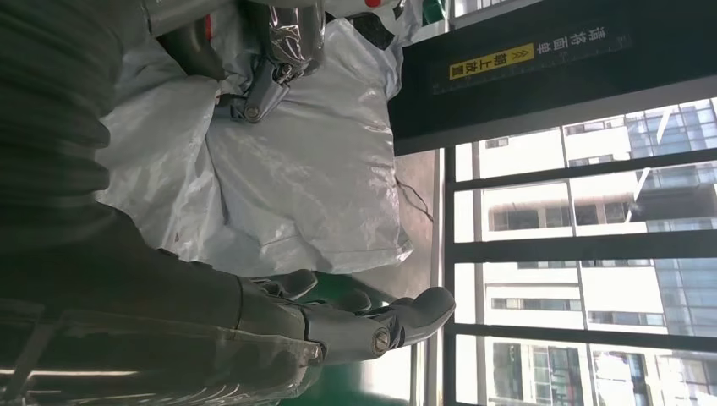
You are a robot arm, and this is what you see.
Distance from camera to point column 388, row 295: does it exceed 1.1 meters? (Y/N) N
